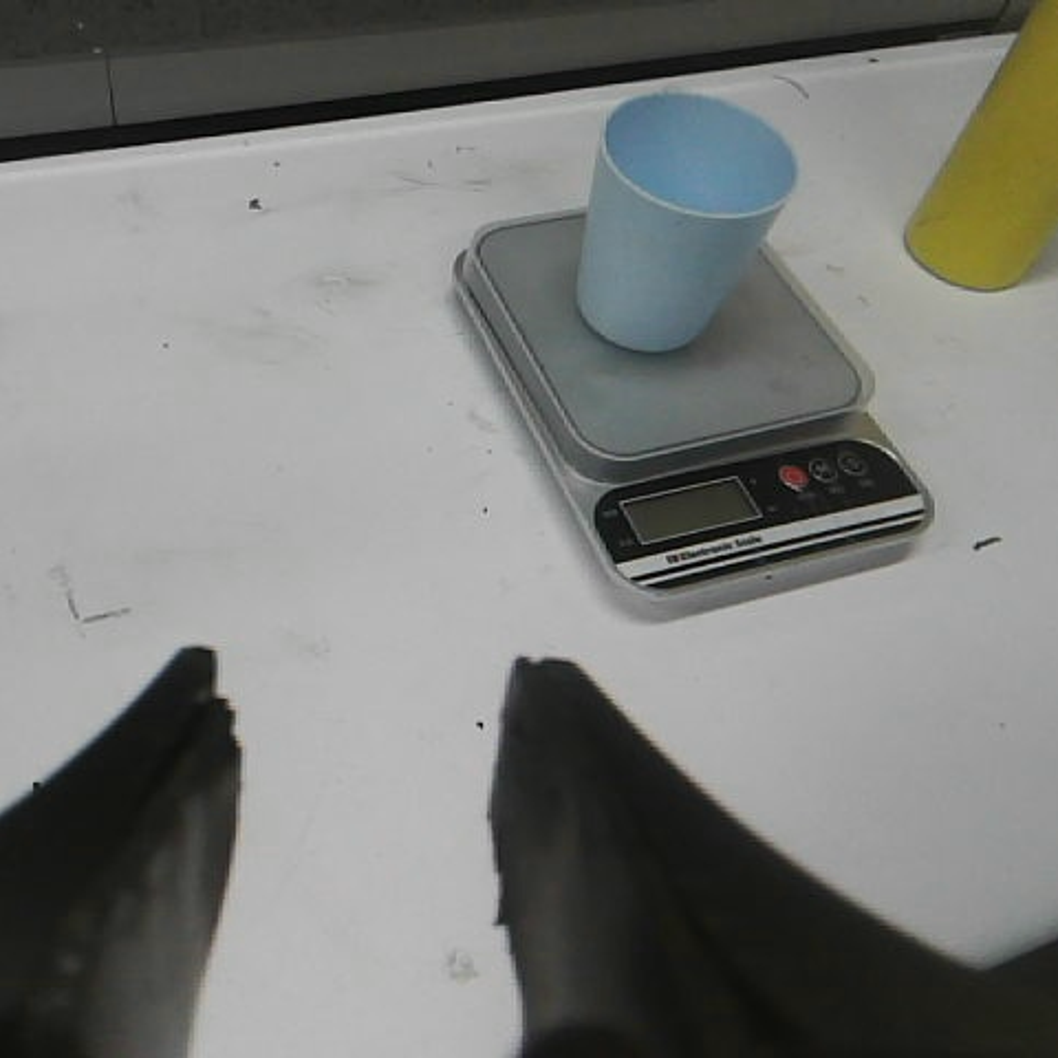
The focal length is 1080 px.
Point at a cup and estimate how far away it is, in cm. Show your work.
Pixel: (697, 175)
Edge pixels: (650, 351), (713, 99)
Size in the image = √((713 − 650)² + (351 − 99)²) = 260 px
True size ≈ 10.1 cm
Distance = focal length × true size ÷ size in the image = 1080 × 10.1 ÷ 260 = 42.0 cm
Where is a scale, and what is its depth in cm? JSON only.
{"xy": [721, 463], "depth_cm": 44.5}
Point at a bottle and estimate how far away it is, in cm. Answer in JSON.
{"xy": [1010, 181], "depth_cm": 51.7}
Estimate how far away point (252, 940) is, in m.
0.34
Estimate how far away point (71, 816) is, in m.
0.08
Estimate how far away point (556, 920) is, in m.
0.10
